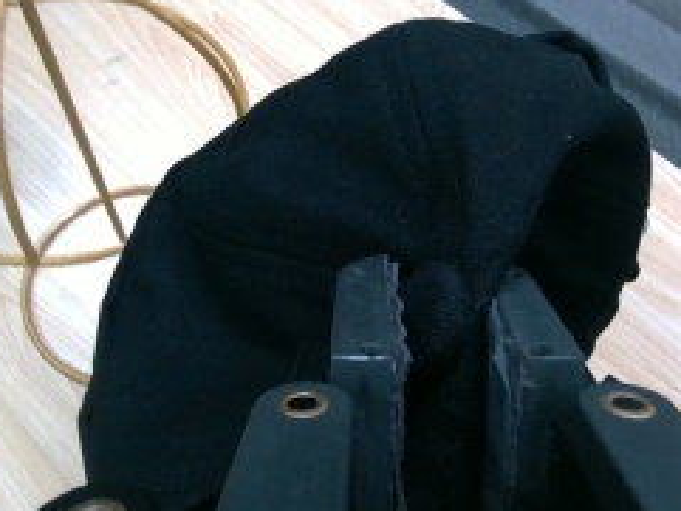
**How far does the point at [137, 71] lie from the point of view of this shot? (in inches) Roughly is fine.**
21

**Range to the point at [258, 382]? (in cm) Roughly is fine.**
13

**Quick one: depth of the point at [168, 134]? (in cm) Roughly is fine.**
50

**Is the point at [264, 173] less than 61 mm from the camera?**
no

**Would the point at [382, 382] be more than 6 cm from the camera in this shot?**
yes

